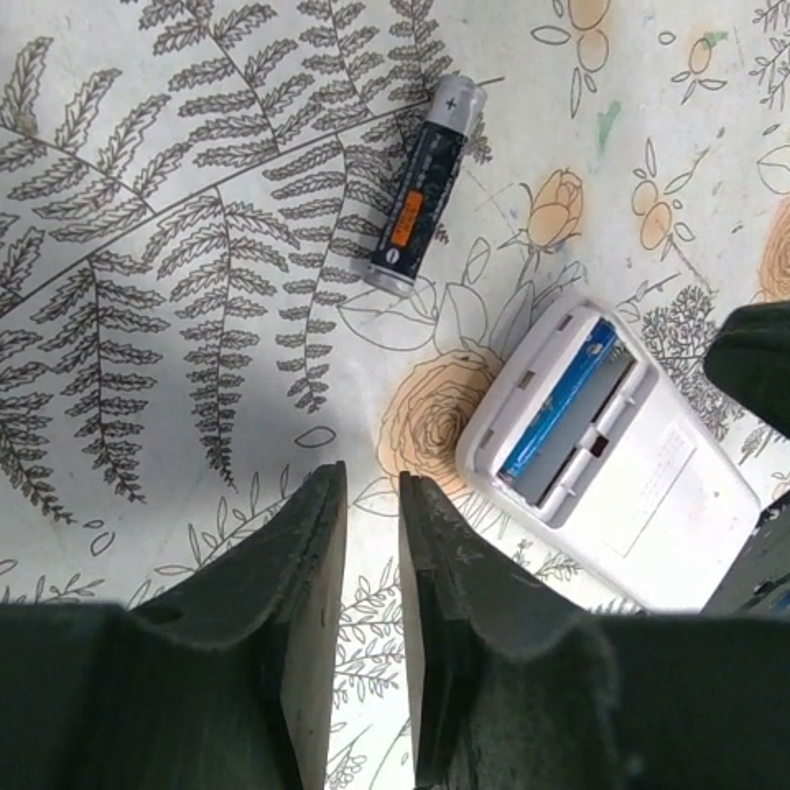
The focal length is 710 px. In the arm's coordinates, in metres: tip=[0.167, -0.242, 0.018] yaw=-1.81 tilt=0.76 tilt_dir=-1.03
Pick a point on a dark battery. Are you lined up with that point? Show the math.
Dark battery: pixel (427, 180)
Where the gripper would land, going straight down: (347, 473)
Offset right in the picture: about 0.012 m
Offset up in the picture: about 0.063 m
Picture right, in the arm's axes = (cos(yaw), sin(yaw)) = (cos(-1.81), sin(-1.81)) = (-0.237, -0.972)
Picture up, in the arm's axes = (-sin(yaw), cos(yaw)) = (0.972, -0.237)
Move = offset right * picture right + offset up * picture up = 0.012 * (-0.237, -0.972) + 0.063 * (0.972, -0.237) = (0.058, -0.027) m
New position = tip + move = (0.167, -0.242) + (0.058, -0.027) = (0.225, -0.269) m
Distance to move = sqrt(0.058^2 + (-0.027)^2) = 0.064 m
Lined up (within 0.02 m)? 0.064 >= 0.02, so no
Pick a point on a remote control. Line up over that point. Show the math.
Remote control: pixel (627, 486)
Where the gripper would land, going straight down: (347, 473)
Offset right in the picture: about 0.075 m
Offset up in the picture: about -0.017 m
Picture right, in the arm's axes = (cos(yaw), sin(yaw)) = (cos(-1.81), sin(-1.81)) = (-0.237, -0.972)
Picture up, in the arm's axes = (-sin(yaw), cos(yaw)) = (0.972, -0.237)
Move = offset right * picture right + offset up * picture up = 0.075 * (-0.237, -0.972) + (-0.017) * (0.972, -0.237) = (-0.034, -0.069) m
New position = tip + move = (0.167, -0.242) + (-0.034, -0.069) = (0.133, -0.311) m
Distance to move = sqrt((-0.034)^2 + (-0.069)^2) = 0.077 m
Lined up before the move (within 0.02 m)? 0.077 >= 0.02, so no
